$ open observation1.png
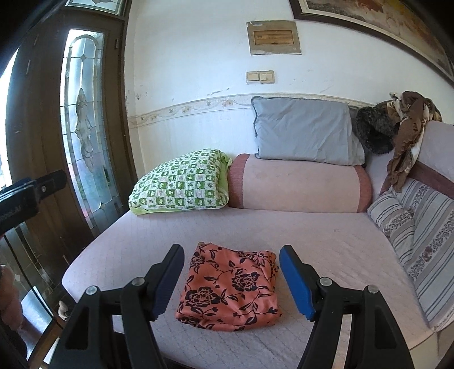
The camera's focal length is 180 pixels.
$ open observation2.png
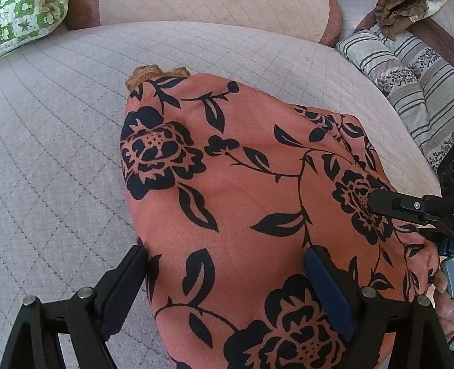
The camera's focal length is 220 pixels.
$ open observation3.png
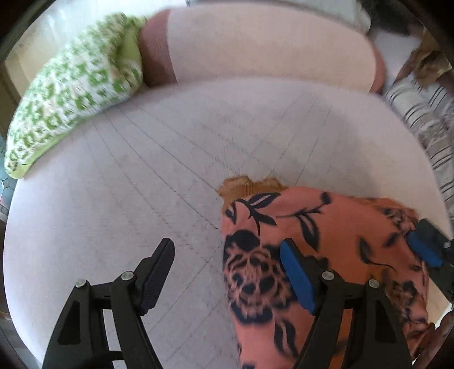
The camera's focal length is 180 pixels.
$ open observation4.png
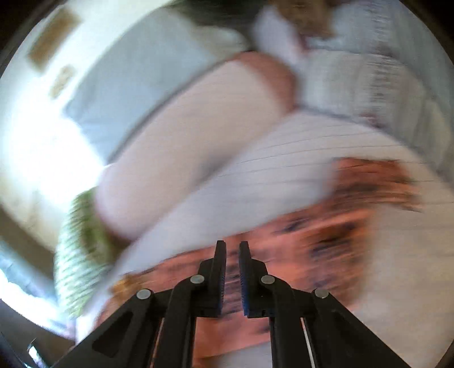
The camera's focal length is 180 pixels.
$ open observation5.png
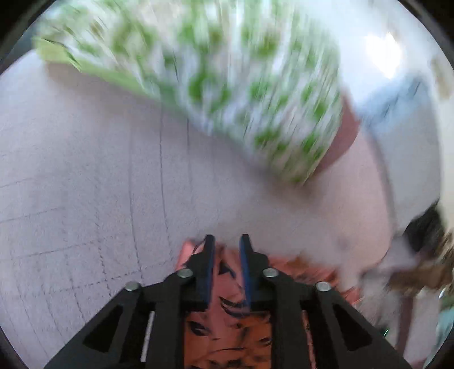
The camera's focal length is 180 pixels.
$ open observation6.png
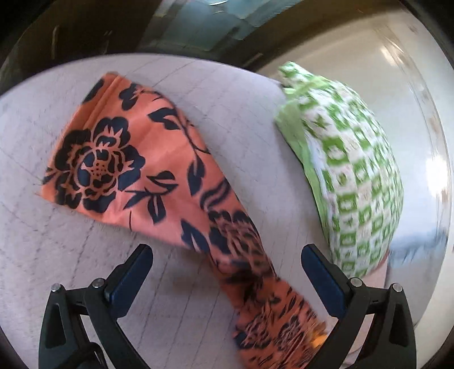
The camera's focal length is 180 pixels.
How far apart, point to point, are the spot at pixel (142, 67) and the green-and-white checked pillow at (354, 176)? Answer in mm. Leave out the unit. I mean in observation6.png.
364
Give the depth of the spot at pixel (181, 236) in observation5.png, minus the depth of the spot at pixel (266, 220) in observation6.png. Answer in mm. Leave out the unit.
-35
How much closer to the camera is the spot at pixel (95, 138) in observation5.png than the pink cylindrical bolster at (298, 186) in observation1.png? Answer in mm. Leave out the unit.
694
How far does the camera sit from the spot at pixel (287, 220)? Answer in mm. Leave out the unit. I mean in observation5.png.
352
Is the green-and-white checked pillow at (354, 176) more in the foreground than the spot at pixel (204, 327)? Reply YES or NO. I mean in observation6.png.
NO
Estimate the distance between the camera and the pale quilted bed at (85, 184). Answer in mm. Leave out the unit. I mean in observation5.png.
147
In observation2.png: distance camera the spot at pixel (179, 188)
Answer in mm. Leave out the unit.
135
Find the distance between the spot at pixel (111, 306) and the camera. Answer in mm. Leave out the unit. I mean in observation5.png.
49
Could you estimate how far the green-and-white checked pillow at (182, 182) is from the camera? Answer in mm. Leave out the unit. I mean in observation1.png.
850
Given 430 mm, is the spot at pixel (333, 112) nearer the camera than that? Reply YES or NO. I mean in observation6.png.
YES
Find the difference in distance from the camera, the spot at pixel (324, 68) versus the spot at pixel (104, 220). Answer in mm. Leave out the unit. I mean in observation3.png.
128
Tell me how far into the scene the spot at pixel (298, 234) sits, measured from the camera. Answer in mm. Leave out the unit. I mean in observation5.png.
363
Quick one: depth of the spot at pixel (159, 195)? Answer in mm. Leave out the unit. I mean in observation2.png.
130
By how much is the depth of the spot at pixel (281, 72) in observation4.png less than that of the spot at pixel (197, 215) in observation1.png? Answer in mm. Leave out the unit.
463
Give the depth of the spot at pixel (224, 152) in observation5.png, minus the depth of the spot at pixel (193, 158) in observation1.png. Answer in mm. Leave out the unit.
-700
